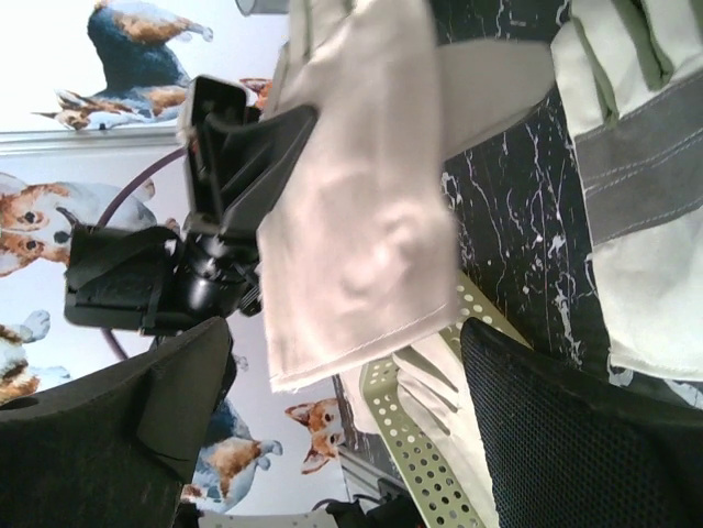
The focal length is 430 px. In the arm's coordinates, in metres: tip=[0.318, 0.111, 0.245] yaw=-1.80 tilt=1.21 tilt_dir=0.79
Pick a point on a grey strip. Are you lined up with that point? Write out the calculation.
Grey strip: at (640, 167)
Where the gripper would land if lowered straight down: (406, 313)
Gap right in the image ~ -0.044 m (measured in the arm's xy plane; from this camera angle, the point appears right of the landing spot)
Gap up in the image ~ 0.040 m
Image right, in the arm's axes = (cos(yaw), sin(yaw)) = (cos(-1.80), sin(-1.80)) = (-0.227, -0.974)
Image up, in the arm's axes = (-sin(yaw), cos(yaw)) = (0.974, -0.227)
Move = gap right * image right + gap up * image up = -0.044 * (-0.227, -0.974) + 0.040 * (0.974, -0.227) = (0.049, 0.034) m
New position = tip + move = (0.318, 0.111) + (0.049, 0.034) = (0.367, 0.145) m
Length of the move = sqrt(0.049**2 + 0.034**2) = 0.060 m
Lined up (within 0.02 m)? 0.060 >= 0.02, so no
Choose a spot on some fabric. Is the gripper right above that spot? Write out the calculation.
Fabric: at (628, 59)
Where the gripper would land if lowered straight down: (406, 313)
Gap right in the image ~ -0.069 m (measured in the arm's xy plane; from this camera angle, the point appears right of the landing spot)
Gap up in the image ~ 0.100 m
Image right, in the arm's axes = (cos(yaw), sin(yaw)) = (cos(-1.80), sin(-1.80)) = (-0.227, -0.974)
Image up, in the arm's axes = (-sin(yaw), cos(yaw)) = (0.974, -0.227)
Move = gap right * image right + gap up * image up = -0.069 * (-0.227, -0.974) + 0.100 * (0.974, -0.227) = (0.113, 0.045) m
New position = tip + move = (0.318, 0.111) + (0.113, 0.045) = (0.431, 0.156) m
Length of the move = sqrt(0.113**2 + 0.045**2) = 0.122 m
Lined up (within 0.02 m)? 0.122 >= 0.02, so no
